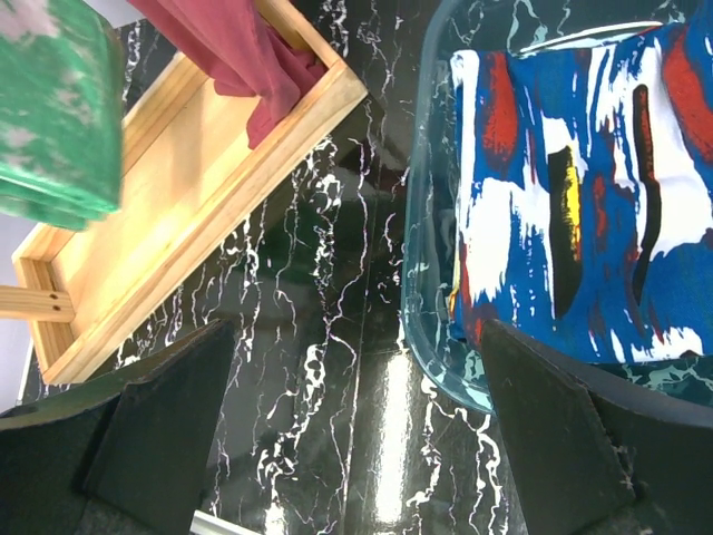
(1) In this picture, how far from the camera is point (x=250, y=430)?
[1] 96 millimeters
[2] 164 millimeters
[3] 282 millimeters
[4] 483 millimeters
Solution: 4
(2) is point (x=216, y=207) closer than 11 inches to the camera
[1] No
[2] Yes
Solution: 1
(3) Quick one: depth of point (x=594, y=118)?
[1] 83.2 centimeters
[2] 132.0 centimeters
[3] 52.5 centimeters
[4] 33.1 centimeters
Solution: 4
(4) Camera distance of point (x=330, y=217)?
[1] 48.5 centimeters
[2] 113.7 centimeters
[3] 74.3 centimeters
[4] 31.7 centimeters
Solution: 1
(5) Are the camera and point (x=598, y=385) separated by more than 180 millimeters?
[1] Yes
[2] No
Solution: 2
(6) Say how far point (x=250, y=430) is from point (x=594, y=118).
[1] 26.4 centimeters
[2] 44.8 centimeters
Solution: 2
